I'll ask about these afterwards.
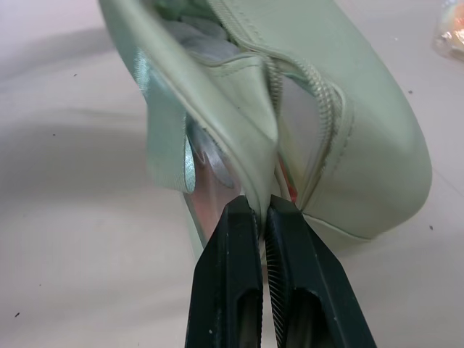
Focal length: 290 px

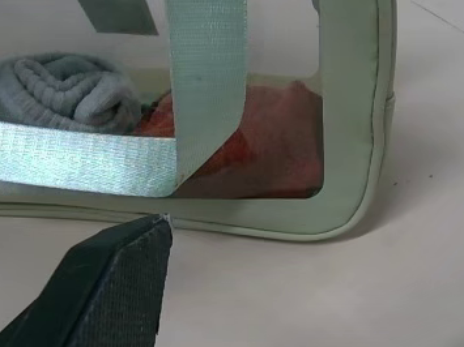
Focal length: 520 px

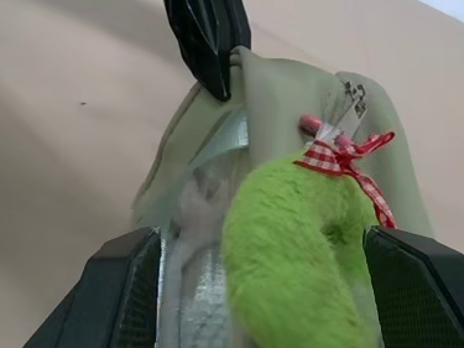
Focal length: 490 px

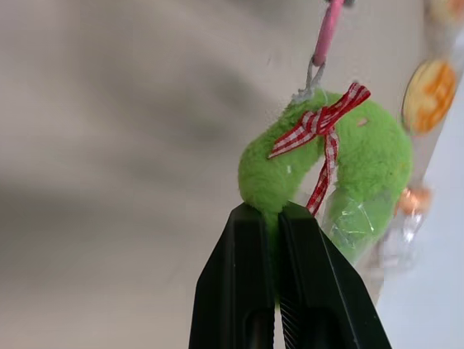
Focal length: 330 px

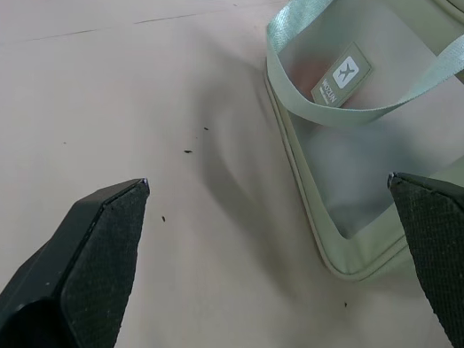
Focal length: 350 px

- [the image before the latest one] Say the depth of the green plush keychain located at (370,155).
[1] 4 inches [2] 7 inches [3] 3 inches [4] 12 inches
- [1]
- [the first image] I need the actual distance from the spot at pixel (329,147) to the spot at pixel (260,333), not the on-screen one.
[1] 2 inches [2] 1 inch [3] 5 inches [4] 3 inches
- [1]
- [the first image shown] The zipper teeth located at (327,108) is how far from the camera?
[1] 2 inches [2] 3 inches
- [2]
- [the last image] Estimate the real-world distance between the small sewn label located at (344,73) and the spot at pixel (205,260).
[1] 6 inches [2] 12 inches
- [1]
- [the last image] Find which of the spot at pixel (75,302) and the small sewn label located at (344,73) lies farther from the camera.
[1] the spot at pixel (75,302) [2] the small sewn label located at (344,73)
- [2]
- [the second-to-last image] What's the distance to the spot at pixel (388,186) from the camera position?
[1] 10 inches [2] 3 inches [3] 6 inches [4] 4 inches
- [4]
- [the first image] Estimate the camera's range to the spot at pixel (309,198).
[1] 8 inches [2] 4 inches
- [2]
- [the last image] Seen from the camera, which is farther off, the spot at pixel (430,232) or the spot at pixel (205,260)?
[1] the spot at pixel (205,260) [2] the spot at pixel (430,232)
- [1]
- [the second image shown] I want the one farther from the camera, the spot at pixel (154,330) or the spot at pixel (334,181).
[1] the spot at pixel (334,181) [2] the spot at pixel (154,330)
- [1]
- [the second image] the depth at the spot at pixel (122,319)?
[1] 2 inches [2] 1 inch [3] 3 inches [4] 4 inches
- [3]
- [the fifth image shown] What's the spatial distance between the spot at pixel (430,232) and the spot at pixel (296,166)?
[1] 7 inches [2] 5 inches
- [1]
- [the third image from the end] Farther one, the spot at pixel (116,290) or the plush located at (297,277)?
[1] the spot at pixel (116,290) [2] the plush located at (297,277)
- [2]
